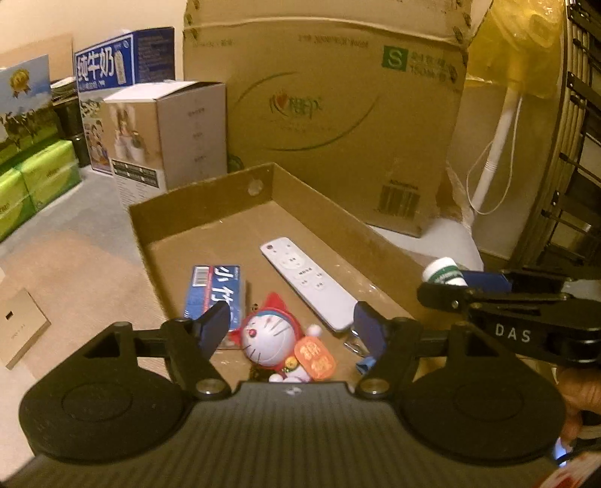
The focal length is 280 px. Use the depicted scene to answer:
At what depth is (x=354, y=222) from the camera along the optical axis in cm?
29.7

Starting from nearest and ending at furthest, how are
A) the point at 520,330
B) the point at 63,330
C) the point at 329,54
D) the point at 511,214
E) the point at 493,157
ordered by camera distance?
the point at 520,330, the point at 63,330, the point at 329,54, the point at 493,157, the point at 511,214

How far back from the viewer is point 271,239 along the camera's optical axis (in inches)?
13.86

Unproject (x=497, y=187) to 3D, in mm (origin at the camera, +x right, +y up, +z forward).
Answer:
(617, 153, 674)

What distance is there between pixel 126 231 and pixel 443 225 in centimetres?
48.5

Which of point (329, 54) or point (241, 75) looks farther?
point (241, 75)

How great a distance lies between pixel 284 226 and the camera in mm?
375

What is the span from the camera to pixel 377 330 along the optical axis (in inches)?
4.21

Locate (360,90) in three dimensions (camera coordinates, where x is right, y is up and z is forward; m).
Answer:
(0.079, 0.174, 0.292)

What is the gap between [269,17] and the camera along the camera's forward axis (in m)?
0.271

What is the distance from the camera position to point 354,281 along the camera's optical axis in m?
0.307

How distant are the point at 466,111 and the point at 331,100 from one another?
674 mm

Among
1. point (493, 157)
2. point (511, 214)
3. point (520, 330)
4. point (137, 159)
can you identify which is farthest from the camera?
point (511, 214)

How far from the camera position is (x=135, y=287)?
27.4 centimetres

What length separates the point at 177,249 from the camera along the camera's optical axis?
32.5cm

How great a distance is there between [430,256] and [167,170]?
1.169 feet

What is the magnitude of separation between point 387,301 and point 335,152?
19.7 cm

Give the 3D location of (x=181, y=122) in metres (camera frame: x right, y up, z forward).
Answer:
(-0.133, 0.138, 0.297)

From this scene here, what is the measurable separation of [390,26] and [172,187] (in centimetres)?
32.5

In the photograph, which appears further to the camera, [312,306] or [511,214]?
[511,214]

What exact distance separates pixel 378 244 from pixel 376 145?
13.2 cm

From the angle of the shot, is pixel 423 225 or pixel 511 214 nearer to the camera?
pixel 423 225

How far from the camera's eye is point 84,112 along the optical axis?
408 mm
